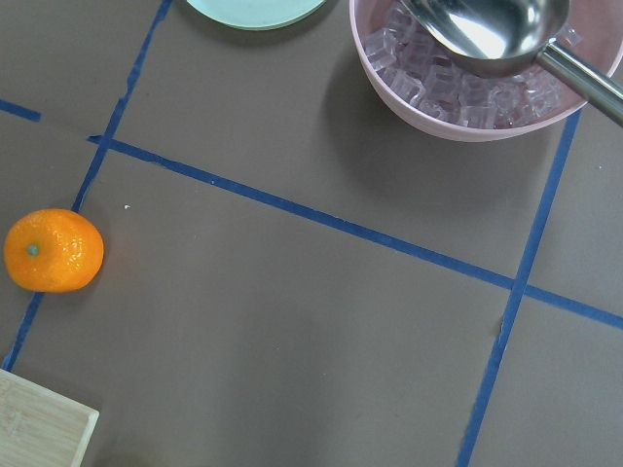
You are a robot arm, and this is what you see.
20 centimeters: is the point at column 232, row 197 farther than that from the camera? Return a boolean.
true

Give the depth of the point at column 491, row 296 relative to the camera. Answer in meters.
Close to 0.389 meters.

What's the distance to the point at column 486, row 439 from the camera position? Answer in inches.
I'd say 14.7 inches.

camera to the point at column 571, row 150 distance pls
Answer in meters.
That's 0.401 meters.

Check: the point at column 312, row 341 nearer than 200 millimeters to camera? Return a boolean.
false

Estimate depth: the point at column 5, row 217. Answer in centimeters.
It's 42.5 centimeters away.

